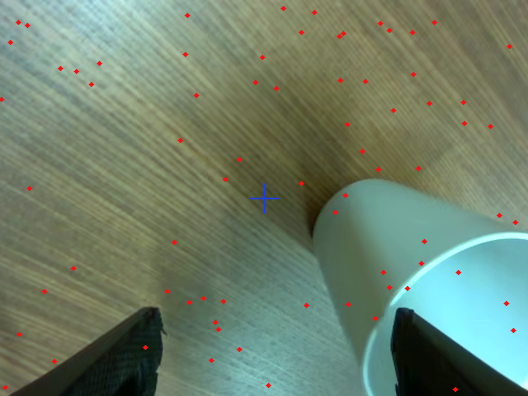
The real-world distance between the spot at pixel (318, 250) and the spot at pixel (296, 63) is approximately 0.086 meters.
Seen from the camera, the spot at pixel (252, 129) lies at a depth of 0.158 meters.
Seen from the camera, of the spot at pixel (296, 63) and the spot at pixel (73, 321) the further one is the spot at pixel (73, 321).
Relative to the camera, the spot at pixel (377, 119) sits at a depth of 0.167 meters.
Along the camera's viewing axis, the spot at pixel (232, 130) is 0.157 meters out.
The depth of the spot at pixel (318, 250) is 0.171 meters.
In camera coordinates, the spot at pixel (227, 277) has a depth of 0.183 meters.
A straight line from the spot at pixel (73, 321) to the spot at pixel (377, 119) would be 0.177 meters long.
